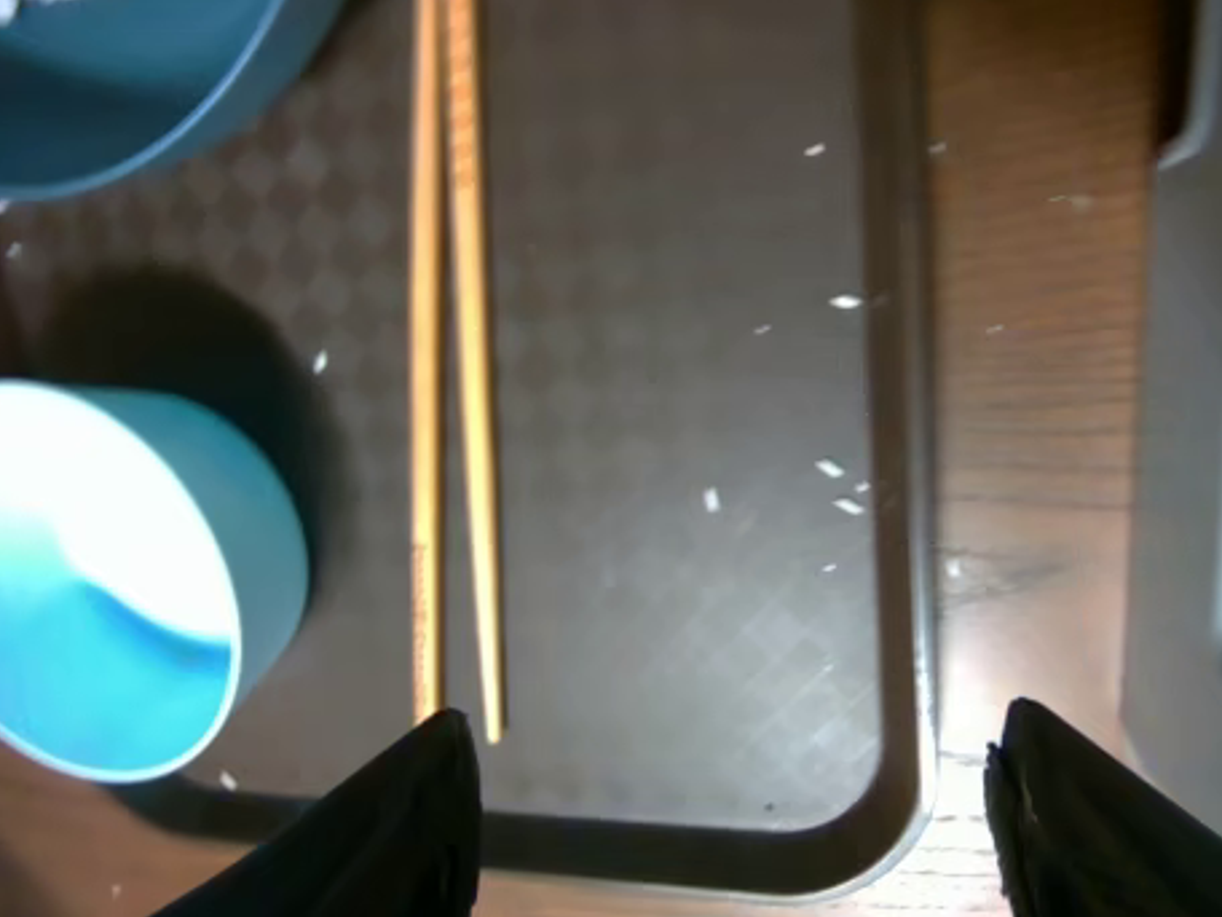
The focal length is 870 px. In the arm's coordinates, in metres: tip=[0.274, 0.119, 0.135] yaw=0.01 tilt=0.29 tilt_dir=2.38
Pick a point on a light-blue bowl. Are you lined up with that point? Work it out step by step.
Light-blue bowl: at (28, 108)
Where the gripper would land: (839, 477)
Gap right in the picture ≈ -0.228 m
Gap up in the picture ≈ 0.098 m
Picture right, in the arm's axes = (cos(yaw), sin(yaw)) = (cos(0.01), sin(0.01)) = (1.000, 0.010)
Picture up, in the arm's axes = (-sin(yaw), cos(yaw)) = (-0.010, 1.000)
Move = gap right * picture right + gap up * picture up = -0.228 * (1.000, 0.010) + 0.098 * (-0.010, 1.000) = (-0.229, 0.096) m
New position = tip + move = (0.274, 0.119) + (-0.229, 0.096) = (0.045, 0.215) m
Distance to move = sqrt((-0.229)^2 + 0.096^2) = 0.248 m
Lined up (within 0.02 m)? 0.248 >= 0.02, so no
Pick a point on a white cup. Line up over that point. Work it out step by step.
White cup: at (95, 545)
Where the gripper would land: (839, 477)
Gap right in the picture ≈ -0.249 m
Gap up in the picture ≈ -0.037 m
Picture right, in the arm's axes = (cos(yaw), sin(yaw)) = (cos(0.01), sin(0.01)) = (1.000, 0.010)
Picture up, in the arm's axes = (-sin(yaw), cos(yaw)) = (-0.010, 1.000)
Move = gap right * picture right + gap up * picture up = -0.249 * (1.000, 0.010) + (-0.037) * (-0.010, 1.000) = (-0.249, -0.039) m
New position = tip + move = (0.274, 0.119) + (-0.249, -0.039) = (0.025, 0.080) m
Distance to move = sqrt((-0.249)^2 + (-0.039)^2) = 0.252 m
Lined up to begin with (within 0.02 m)? 0.252 >= 0.02, so no
